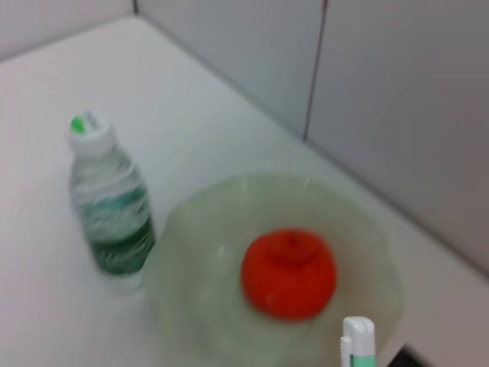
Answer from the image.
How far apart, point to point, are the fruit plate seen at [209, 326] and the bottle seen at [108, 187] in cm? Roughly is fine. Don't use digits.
Sixteen centimetres.
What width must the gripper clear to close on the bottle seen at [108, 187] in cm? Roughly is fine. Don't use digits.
Six centimetres.
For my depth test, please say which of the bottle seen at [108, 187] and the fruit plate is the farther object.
The fruit plate.
